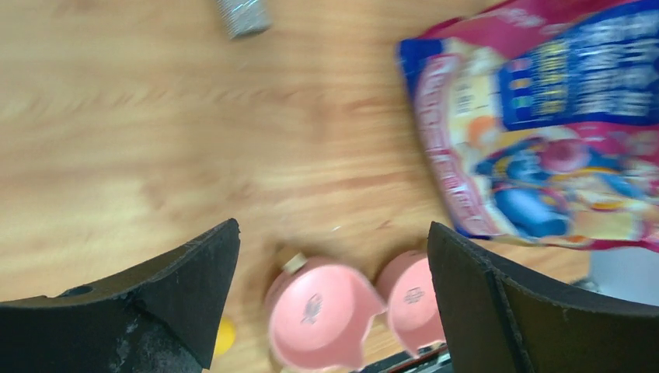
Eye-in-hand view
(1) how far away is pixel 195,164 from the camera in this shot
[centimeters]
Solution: about 35 centimeters
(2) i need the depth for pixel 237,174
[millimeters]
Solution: about 368 millimeters
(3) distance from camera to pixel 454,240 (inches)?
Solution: about 5 inches
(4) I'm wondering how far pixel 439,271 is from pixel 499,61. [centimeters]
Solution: about 27 centimeters
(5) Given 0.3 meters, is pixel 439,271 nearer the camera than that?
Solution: yes
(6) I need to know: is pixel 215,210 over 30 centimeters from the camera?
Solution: yes
